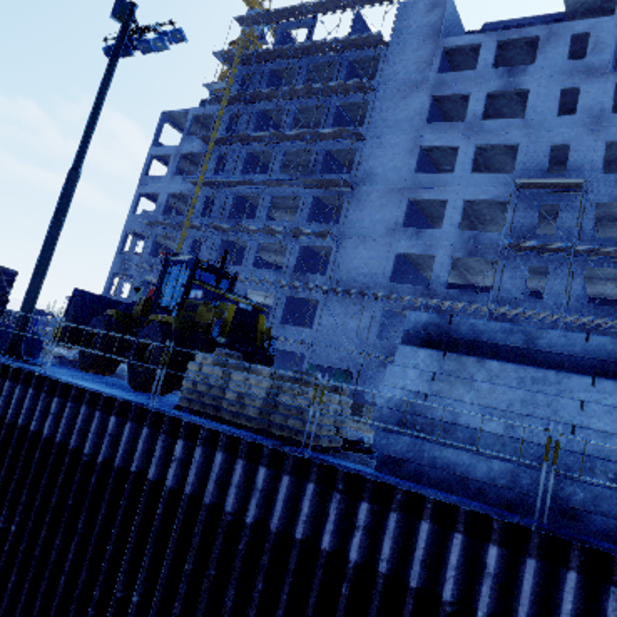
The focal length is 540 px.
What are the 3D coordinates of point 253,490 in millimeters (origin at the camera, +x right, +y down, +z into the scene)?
(-927, 3165, 9387)

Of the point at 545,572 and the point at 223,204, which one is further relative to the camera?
the point at 223,204

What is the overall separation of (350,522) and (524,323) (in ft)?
83.3

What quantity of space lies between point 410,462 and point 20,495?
917 centimetres

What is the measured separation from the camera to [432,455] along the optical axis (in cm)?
850

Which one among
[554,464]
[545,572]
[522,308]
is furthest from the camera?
[522,308]

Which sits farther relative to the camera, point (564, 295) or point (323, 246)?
point (323, 246)

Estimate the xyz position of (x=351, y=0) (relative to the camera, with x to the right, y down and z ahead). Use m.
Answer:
(3.64, -24.92, 43.23)

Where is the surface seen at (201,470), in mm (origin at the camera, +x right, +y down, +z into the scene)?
(-1945, 3004, 10087)

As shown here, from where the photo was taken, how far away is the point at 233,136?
45.6m

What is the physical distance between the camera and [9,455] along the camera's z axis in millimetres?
12979

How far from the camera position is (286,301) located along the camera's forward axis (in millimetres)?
40215

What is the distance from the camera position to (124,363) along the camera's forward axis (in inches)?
1447

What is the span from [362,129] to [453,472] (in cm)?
3622

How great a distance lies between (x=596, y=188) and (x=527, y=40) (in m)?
13.1

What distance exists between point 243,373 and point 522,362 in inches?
221

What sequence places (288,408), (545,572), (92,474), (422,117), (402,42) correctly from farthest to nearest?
(402,42) > (422,117) > (92,474) > (288,408) > (545,572)

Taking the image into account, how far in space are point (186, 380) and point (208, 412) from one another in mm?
1013

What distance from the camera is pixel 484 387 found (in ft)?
27.5

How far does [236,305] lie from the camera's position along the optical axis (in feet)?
48.4

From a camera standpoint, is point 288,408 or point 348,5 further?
point 348,5

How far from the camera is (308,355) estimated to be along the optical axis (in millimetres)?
37792

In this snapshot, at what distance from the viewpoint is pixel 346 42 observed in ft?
139
